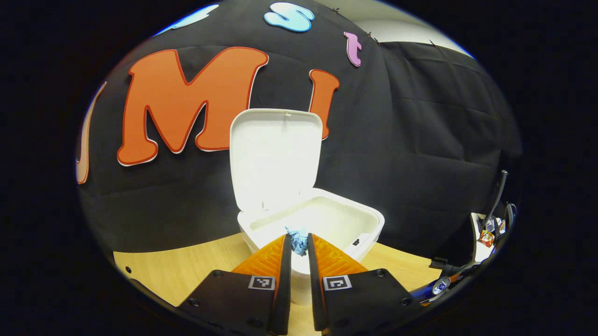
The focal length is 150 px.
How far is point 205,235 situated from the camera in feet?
1.248

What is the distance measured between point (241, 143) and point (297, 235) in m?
0.174

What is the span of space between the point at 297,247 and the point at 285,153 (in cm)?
20.5

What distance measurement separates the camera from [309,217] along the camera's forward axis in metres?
0.339

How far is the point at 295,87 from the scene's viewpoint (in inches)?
16.16

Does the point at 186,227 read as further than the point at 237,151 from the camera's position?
Yes

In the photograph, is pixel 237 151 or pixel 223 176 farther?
pixel 223 176

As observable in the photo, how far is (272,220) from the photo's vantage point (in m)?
0.264

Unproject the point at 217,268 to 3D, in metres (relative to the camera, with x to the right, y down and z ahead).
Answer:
(-0.251, 0.340, 0.320)

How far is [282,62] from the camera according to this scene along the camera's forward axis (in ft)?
1.127

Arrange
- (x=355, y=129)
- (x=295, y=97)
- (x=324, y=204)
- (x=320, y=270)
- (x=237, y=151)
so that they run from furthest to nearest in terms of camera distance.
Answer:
(x=355, y=129), (x=295, y=97), (x=324, y=204), (x=237, y=151), (x=320, y=270)

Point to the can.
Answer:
(441, 285)

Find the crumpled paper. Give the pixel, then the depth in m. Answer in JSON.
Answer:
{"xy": [297, 239], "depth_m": 0.130}

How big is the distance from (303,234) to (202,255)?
0.464m

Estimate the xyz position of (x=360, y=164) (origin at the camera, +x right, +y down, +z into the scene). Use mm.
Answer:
(327, -40, 750)

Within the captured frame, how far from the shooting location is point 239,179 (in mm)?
236

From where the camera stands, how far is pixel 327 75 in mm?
478

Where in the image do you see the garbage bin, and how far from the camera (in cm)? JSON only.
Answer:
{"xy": [312, 223], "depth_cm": 34.6}

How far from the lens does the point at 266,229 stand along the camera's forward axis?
262mm

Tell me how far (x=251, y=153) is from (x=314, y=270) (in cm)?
21.5
